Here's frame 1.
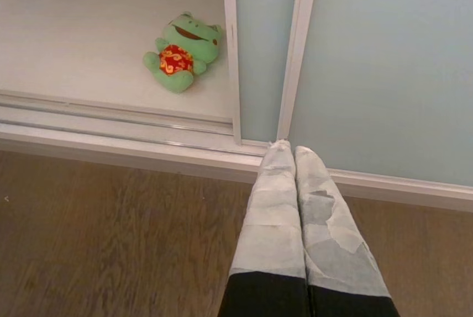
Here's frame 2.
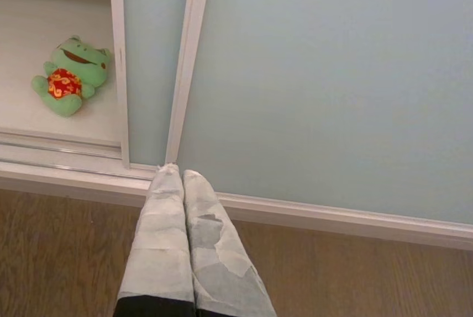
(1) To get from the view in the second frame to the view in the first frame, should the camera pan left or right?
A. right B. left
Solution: B
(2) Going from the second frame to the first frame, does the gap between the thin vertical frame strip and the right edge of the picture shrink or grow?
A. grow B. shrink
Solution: B
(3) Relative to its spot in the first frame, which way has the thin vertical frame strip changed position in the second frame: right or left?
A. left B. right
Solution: A
